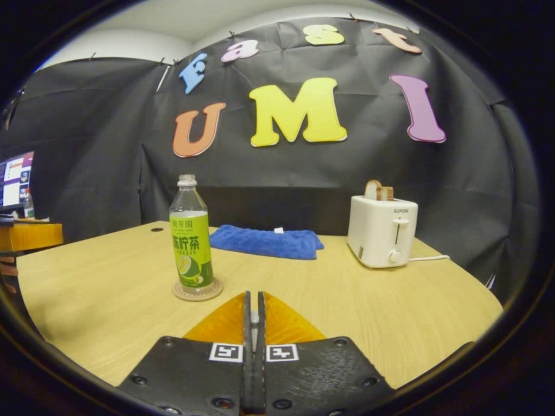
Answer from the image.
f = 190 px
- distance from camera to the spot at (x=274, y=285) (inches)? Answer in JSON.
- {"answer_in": 12.5}
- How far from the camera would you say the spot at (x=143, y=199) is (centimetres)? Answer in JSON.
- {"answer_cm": 99.5}
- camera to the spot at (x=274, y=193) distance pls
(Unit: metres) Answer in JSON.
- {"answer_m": 0.741}
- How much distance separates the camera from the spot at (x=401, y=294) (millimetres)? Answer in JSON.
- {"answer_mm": 254}
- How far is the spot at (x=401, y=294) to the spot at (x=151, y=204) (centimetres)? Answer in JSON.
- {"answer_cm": 125.6}
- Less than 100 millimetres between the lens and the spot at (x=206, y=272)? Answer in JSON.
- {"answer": false}
